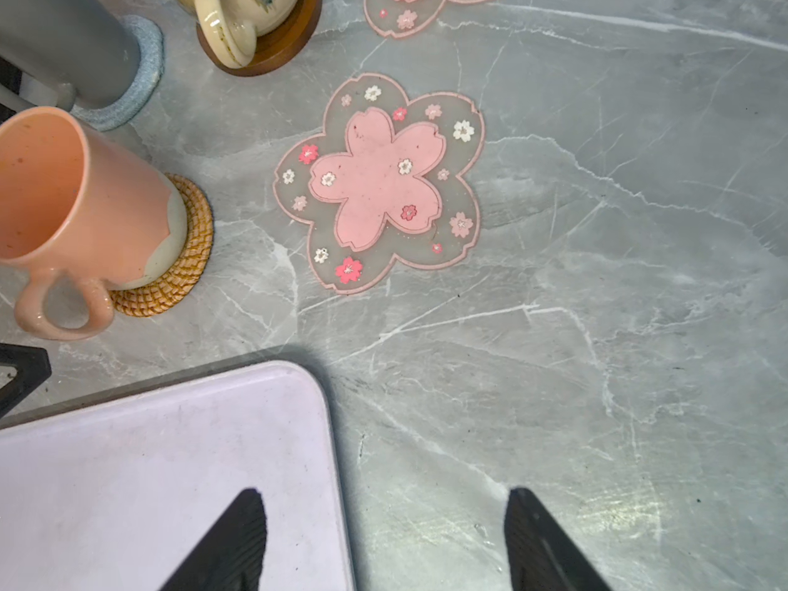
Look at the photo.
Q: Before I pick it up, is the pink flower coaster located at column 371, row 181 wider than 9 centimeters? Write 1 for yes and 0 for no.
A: 1
